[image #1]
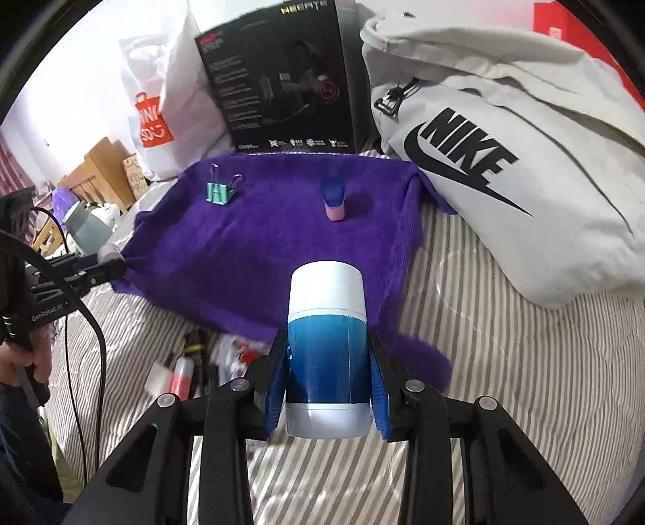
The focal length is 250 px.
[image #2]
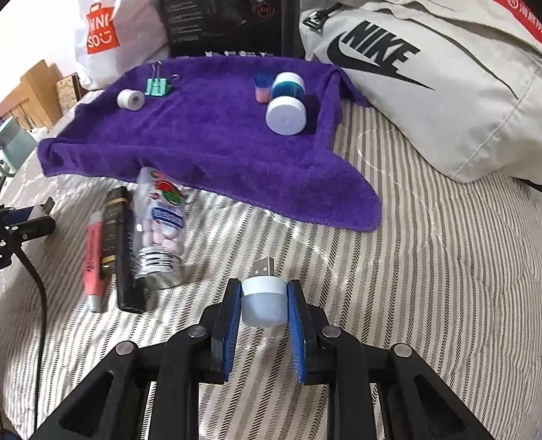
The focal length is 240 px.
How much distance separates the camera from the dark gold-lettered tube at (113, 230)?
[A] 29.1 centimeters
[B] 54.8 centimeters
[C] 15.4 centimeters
C
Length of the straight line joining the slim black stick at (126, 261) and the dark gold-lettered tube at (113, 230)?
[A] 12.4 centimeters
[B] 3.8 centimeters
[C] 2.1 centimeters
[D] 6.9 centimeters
B
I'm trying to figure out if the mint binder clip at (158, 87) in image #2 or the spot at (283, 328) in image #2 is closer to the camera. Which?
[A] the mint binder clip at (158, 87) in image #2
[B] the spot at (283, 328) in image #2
B
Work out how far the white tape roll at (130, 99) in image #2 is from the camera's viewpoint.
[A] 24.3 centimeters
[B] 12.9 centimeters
A
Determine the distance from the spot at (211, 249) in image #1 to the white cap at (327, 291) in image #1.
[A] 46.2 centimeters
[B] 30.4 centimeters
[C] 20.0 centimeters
C
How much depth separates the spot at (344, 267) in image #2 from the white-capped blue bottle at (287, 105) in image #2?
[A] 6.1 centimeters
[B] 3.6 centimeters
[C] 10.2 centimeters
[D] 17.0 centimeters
B
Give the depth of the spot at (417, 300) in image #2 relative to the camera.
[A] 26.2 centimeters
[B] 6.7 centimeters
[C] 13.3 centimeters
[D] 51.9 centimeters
C
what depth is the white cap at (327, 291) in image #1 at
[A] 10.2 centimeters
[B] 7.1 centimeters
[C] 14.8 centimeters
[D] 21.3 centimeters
A
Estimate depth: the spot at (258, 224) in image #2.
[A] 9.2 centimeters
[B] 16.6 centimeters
B
